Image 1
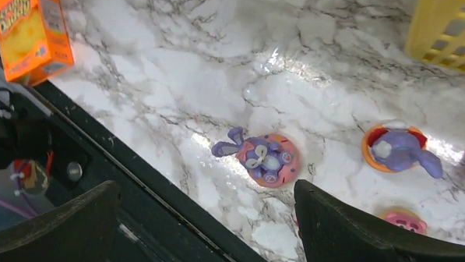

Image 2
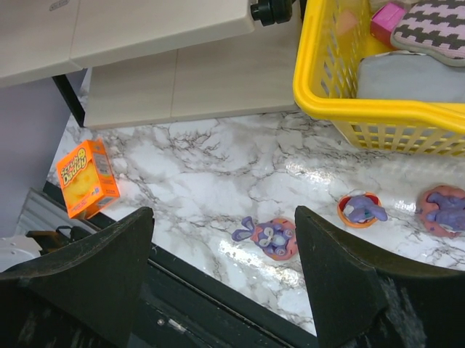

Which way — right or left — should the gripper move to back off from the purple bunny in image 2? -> left
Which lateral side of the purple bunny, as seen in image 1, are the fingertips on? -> left
